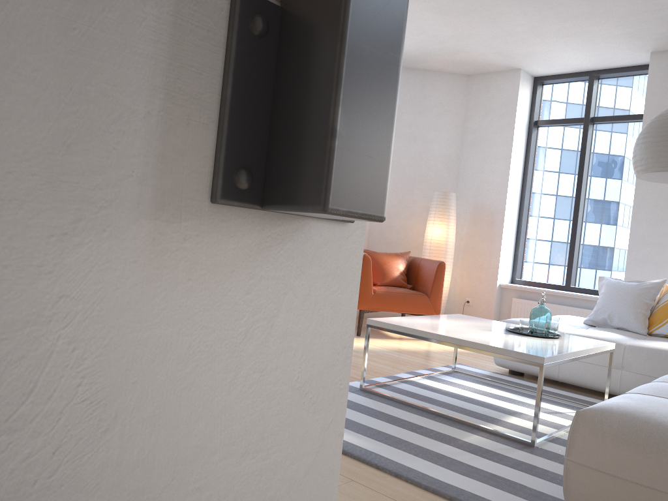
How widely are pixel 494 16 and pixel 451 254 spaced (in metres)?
2.47

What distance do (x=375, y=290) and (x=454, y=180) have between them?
2.08 m

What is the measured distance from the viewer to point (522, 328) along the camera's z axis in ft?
11.4

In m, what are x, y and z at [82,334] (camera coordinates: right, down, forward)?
(-0.12, 0.04, 0.27)

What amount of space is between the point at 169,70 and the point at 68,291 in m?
0.12

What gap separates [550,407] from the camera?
11.6 feet

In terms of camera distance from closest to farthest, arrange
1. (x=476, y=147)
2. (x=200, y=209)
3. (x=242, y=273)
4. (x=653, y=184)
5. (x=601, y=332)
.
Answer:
(x=200, y=209) < (x=242, y=273) < (x=601, y=332) < (x=653, y=184) < (x=476, y=147)

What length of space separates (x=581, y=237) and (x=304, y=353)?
21.5ft

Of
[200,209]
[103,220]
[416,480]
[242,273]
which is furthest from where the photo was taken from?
[416,480]

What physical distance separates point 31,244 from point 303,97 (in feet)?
0.51

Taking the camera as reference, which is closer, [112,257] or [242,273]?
[112,257]

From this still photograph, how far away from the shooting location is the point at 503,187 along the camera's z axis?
6.48m

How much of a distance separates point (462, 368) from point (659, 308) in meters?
1.54

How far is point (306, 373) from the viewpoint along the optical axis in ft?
1.27

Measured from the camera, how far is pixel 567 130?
256 inches

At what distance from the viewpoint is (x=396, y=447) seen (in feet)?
8.36

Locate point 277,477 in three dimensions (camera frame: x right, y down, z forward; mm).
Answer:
(-37, 148, 375)

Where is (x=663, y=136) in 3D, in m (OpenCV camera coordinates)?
(1.82, -0.63, 3.20)

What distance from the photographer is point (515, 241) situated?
670cm

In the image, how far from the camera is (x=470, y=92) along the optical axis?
6835 mm

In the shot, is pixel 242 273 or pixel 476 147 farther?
pixel 476 147

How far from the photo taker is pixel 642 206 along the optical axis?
217 inches

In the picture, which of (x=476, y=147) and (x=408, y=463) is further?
(x=476, y=147)
